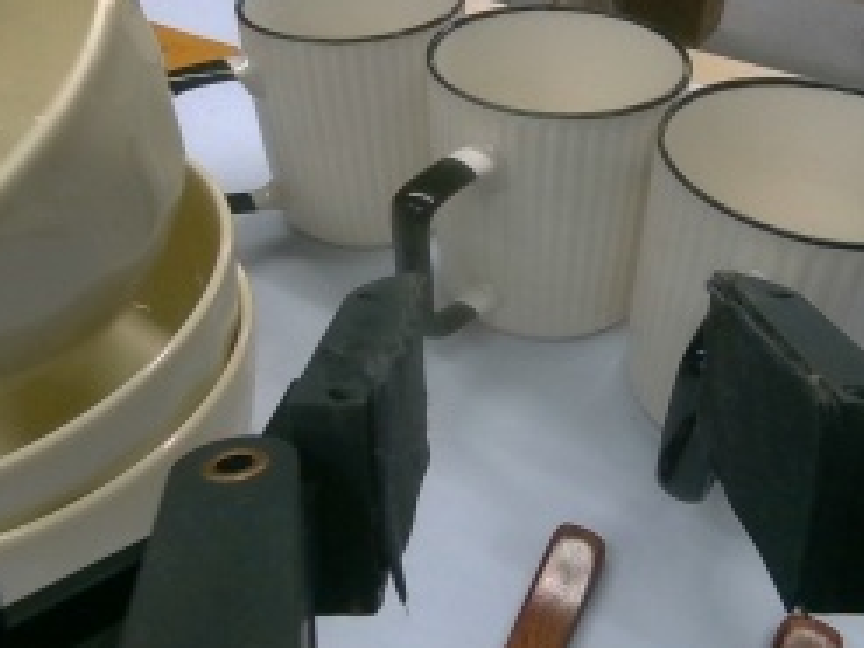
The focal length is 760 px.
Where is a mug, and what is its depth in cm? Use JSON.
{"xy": [554, 78], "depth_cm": 29.2}
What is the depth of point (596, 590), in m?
0.211
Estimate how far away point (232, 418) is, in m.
0.192
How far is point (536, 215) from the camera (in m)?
0.240
